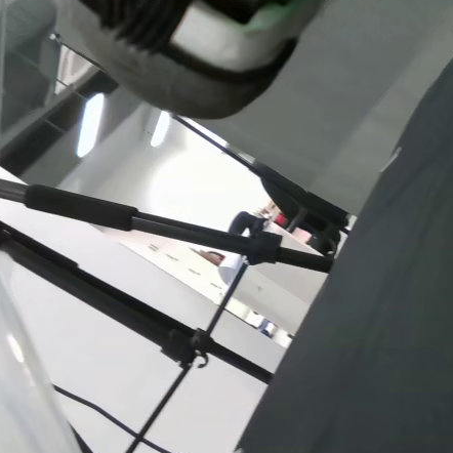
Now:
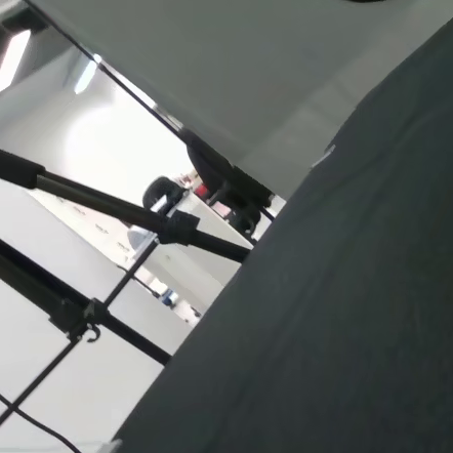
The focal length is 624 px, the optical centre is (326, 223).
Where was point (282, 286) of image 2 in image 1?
[369, 282]
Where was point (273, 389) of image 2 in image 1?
[374, 372]
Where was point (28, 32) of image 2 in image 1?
[100, 95]
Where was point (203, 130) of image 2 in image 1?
[272, 160]
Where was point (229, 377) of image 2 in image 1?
[332, 372]
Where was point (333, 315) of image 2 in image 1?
[421, 295]
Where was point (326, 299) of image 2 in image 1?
[412, 283]
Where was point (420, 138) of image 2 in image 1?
out of view
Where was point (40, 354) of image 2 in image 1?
[156, 391]
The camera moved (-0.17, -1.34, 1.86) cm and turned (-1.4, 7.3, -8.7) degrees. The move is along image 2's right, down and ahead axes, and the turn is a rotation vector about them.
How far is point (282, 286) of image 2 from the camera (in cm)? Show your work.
Match in image 1: (369, 282)
Lens distortion: small
Corrected for the turn = (369, 282) rotated by (1.4, -7.3, 8.7) degrees = (281, 266)
Disparity in y = 266 - 286 = -20 px
Pixels from centre = 266 - 223 = 43 px
Depth = (focal length * move down - pixels from centre * move ahead) / disparity = (624 * (-1.34) - 43 * 1.86) / (-20) = (-836.16 - 79.98) / (-20) = -916.14 / (-20) = 45.8 cm
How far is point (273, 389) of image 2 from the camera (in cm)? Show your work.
Match in image 1: (374, 372)
Lens distortion: small
Corrected for the turn = (374, 372) rotated by (1.4, -7.3, 8.7) degrees = (273, 356)
Disparity in y = 356 - 389 = -33 px
Pixels from centre = 356 - 223 = 133 px
Depth = (focal length * move down - pixels from centre * move ahead) / disparity = (624 * (-1.34) - 133 * 1.86) / (-33) = (-836.16 - 247.38) / (-33) = -1083.54 / (-33) = 32.8 cm
